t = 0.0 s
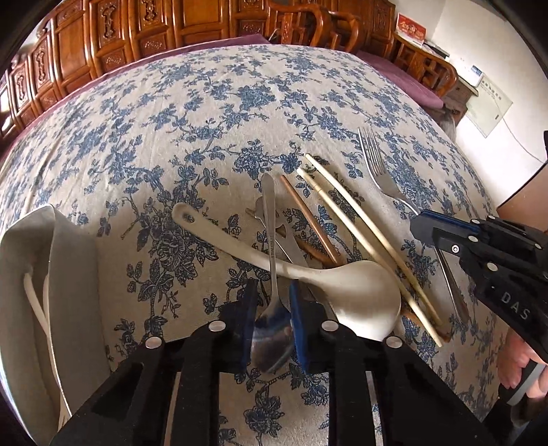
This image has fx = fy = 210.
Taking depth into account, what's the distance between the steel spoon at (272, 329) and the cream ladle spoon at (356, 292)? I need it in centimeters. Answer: about 5.3 centimeters
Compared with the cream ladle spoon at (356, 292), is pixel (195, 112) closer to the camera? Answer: no
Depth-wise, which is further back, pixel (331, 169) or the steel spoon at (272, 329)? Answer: pixel (331, 169)
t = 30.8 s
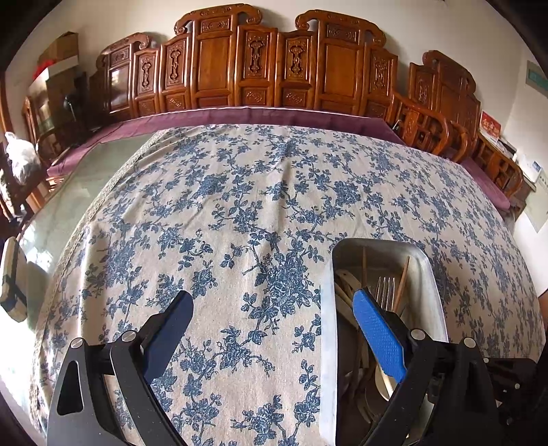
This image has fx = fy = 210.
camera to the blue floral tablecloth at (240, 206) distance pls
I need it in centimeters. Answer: about 30.7 centimeters
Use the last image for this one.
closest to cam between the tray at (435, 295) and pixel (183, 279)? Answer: the tray at (435, 295)
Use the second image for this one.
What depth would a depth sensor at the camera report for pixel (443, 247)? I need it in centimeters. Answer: about 27.0 centimeters
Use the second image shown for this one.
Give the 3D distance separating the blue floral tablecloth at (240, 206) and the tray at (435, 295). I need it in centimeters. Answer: about 28.0 centimeters
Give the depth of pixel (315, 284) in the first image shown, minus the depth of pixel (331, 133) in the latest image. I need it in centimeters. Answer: -39.0 centimeters
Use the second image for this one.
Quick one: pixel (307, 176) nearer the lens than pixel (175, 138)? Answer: yes
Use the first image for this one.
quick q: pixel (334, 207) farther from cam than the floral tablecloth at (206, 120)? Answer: no
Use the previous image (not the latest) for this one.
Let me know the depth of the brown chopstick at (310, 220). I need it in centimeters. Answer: about 14.9 centimeters
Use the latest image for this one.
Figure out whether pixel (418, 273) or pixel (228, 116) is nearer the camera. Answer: pixel (418, 273)
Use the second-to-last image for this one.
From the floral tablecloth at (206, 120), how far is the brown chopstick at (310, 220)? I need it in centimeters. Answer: about 15.6 centimeters
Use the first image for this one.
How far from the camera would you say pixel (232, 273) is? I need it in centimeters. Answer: about 13.3 centimeters
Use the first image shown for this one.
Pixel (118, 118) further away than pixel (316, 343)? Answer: yes
